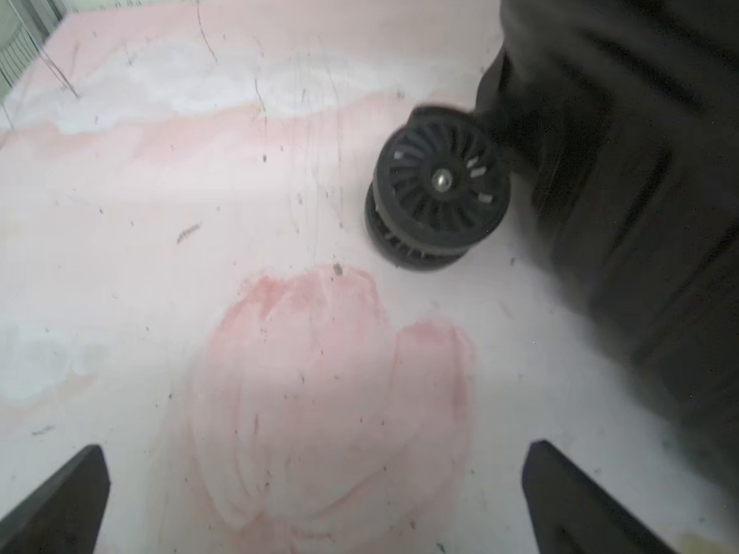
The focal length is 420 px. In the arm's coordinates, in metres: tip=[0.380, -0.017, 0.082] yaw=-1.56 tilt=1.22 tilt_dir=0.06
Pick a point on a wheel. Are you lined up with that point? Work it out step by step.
Wheel: pixel (438, 197)
Going straight down, the gripper lands at: (339, 523)
Offset right in the picture ≈ 0.045 m
Offset up in the picture ≈ 0.088 m
Picture right, in the arm's axes = (cos(yaw), sin(yaw)) = (cos(-1.56), sin(-1.56)) = (0.011, -1.000)
Picture up, in the arm's axes = (-sin(yaw), cos(yaw)) = (1.000, 0.011)
Move = offset right × picture right + offset up × picture up = 0.045 × (0.011, -1.000) + 0.088 × (1.000, 0.011) = (0.088, -0.044) m
Target = tip + move = (0.380, -0.017) + (0.088, -0.044) = (0.468, -0.061) m
Distance to move = √(0.088² + (-0.044)²) = 0.098 m
Lined up (within 0.02 m)? 0.098 ≥ 0.02, so no
